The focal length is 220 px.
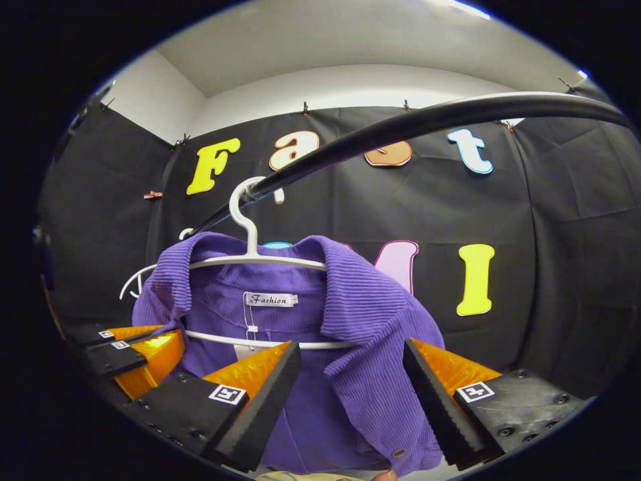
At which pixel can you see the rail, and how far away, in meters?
(429, 120), 0.085 meters

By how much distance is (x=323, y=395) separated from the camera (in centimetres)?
18.0

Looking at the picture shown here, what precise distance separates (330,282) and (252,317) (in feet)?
0.33

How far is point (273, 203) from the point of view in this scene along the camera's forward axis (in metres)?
0.76

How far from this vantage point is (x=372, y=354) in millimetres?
166

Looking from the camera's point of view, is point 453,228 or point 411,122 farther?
point 453,228

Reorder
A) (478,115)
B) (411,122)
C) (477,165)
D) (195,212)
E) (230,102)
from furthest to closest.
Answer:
(230,102) > (195,212) > (477,165) > (411,122) > (478,115)

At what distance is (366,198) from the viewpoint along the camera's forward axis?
2.302 ft

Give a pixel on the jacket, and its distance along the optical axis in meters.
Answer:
[362, 314], 0.171 meters

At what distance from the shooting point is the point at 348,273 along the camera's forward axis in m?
0.18

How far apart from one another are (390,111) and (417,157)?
33.5 cm

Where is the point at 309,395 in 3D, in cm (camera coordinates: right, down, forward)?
(-2.1, 19.9, 18.2)

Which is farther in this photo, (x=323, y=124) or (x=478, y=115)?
(x=323, y=124)

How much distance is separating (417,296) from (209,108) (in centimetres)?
203.9

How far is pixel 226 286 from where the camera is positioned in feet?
0.68

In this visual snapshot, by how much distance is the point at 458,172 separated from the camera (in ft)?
2.16

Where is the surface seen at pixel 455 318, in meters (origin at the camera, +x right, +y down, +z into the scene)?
(0.430, 0.292, 0.545)

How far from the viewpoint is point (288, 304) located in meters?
0.20

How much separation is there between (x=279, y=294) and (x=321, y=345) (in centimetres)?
7.1

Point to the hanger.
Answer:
(252, 232)
